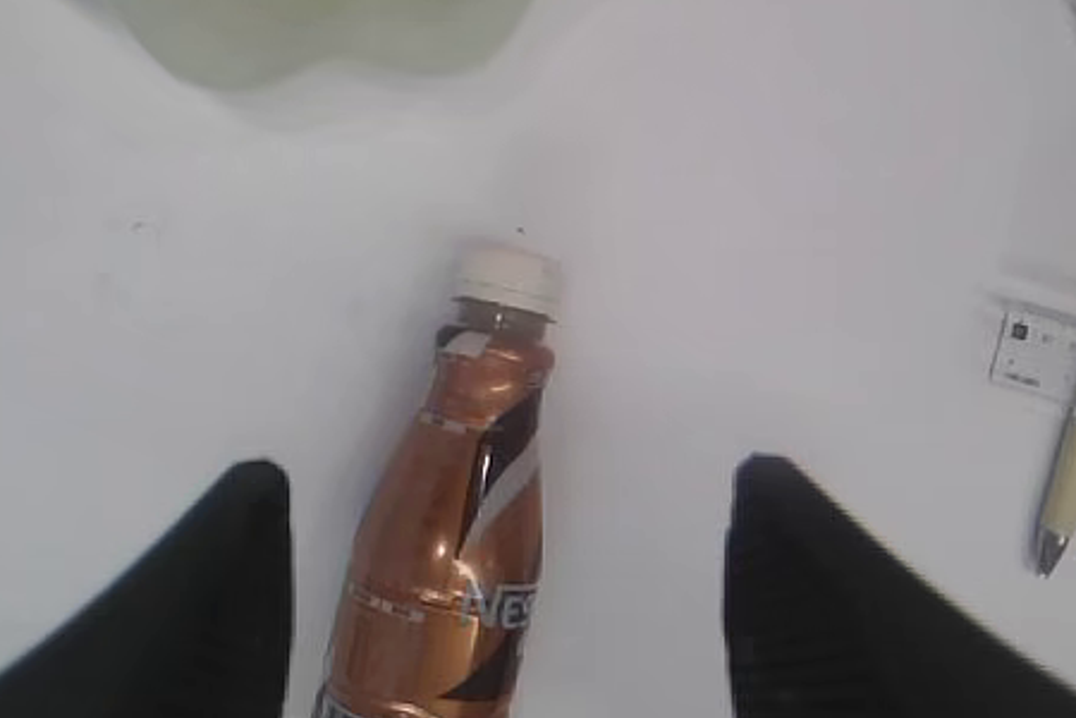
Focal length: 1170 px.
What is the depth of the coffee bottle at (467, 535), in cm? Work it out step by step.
Actual size ≈ 5.4 cm
Edges: (365, 510), (542, 554)
Size in pixels = √((542 - 365)² + (554 - 510)²) = 182 px
Depth = focal length × actual size / size in pixels = 1170 × 5.4 / 182 = 34.7 cm
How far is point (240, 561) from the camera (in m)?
0.10
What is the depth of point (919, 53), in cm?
40.7
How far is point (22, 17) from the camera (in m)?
0.38
